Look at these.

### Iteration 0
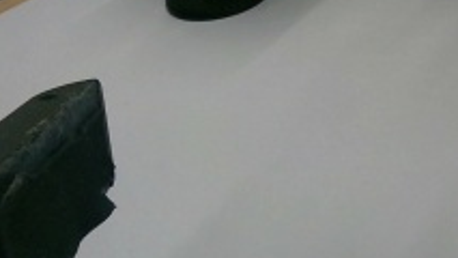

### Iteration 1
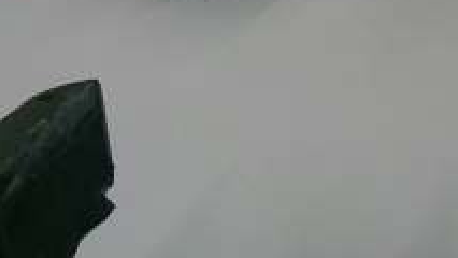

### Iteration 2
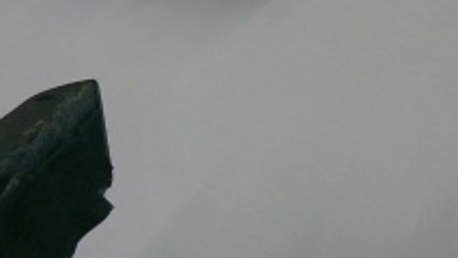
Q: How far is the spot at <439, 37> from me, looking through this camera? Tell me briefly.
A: Maybe 22.8 centimeters.
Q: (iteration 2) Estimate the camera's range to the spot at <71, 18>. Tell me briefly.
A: Looks like 32.5 centimeters.
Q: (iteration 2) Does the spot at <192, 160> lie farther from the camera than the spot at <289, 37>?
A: no
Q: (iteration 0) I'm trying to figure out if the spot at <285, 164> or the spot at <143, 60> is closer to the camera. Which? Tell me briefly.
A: The spot at <285, 164> is in front.
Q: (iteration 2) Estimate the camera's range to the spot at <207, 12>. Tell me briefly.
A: Somewhere near 29.3 centimeters.
